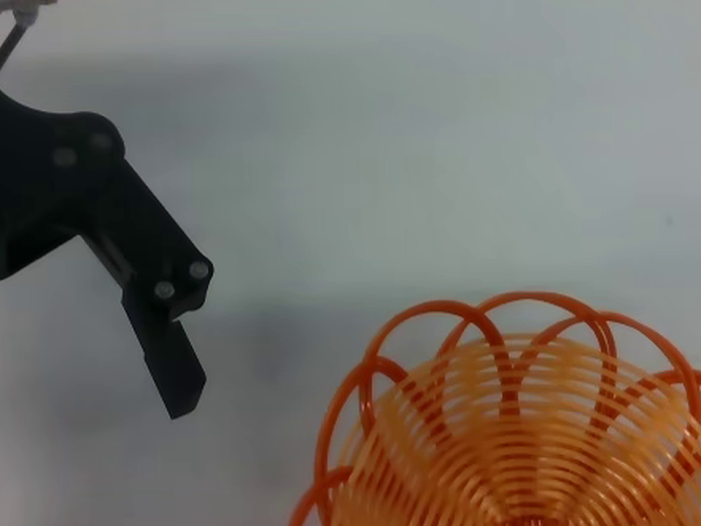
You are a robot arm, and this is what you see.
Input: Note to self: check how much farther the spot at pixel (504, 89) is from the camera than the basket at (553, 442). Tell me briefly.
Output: The gap is 4.8 inches.
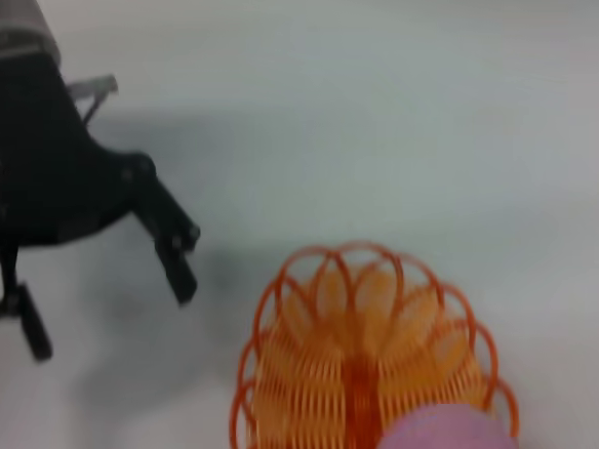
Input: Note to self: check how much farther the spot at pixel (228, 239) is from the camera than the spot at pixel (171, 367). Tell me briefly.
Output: The gap is 2.4 inches.
